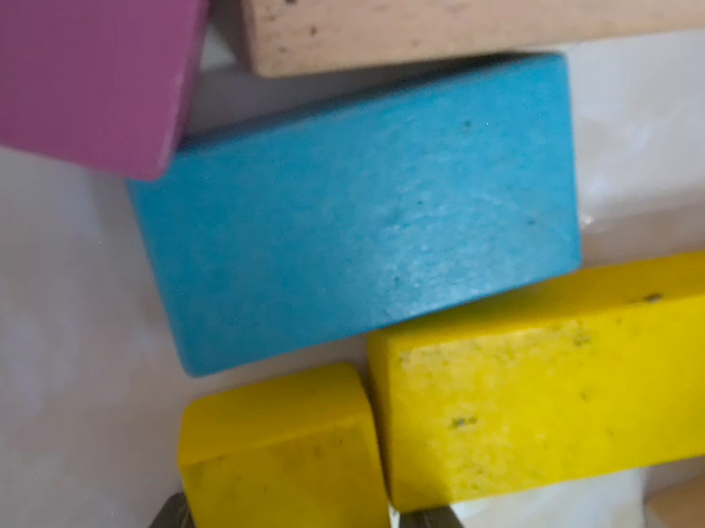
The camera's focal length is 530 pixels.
### Tell me the distance between the camera and the short yellow block at <290, 490>. A rough figure will do. Tell me briefly.
Looks like 8 centimeters.

### Could you estimate how far the longer yellow bar at <643, 359> is from the camera? A rough figure will do. Answer in a sentence.
It's roughly 9 centimeters from the lens.

### I'd like the distance from the camera to the surface at <482, 407>. A rough figure will do. Answer in a sentence.
The camera is 9 centimeters from the surface at <482, 407>.

